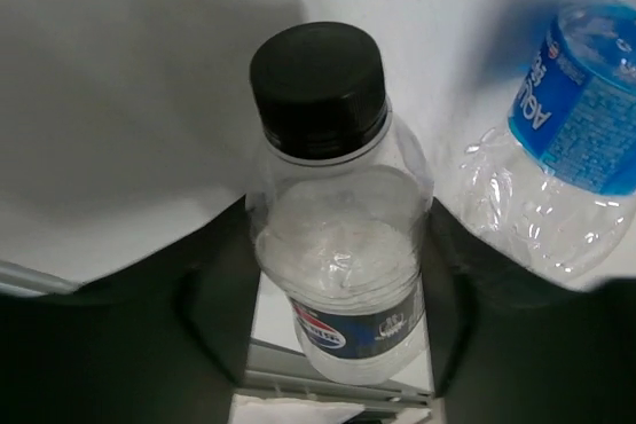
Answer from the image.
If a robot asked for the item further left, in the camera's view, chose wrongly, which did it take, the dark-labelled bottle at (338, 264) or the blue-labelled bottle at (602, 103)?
the blue-labelled bottle

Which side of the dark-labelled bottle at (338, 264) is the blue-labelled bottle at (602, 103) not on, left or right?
left

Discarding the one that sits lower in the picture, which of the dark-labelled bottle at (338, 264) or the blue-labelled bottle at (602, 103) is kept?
the blue-labelled bottle

